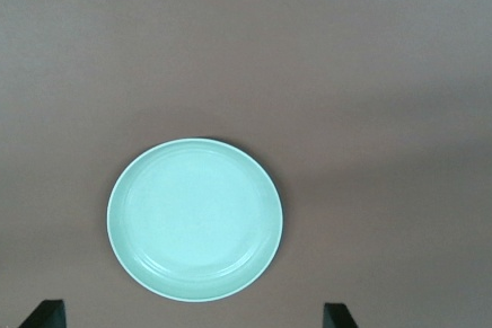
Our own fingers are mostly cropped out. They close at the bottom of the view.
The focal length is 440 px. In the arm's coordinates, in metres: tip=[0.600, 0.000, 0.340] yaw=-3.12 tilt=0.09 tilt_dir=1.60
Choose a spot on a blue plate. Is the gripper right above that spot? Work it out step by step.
Blue plate: pixel (195, 209)
Where the gripper would land: (214, 147)
Error right in the image ≈ -0.023 m
Error up in the image ≈ -0.076 m
Image right, in the arm's axes = (cos(yaw), sin(yaw)) = (cos(-3.12), sin(-3.12)) = (-1.000, -0.022)
Image up, in the arm's axes = (-sin(yaw), cos(yaw)) = (0.022, -1.000)
Move = error right × image right + error up × image up = -0.023 × (-1.000, -0.022) + (-0.076) × (0.022, -1.000) = (0.021, 0.077) m
Target = tip + move = (0.600, 0.000) + (0.021, 0.077) = (0.621, 0.077) m
Distance to move = √(0.021² + 0.077²) = 0.080 m
Lined up (within 0.02 m)? 0.080 ≥ 0.02, so no
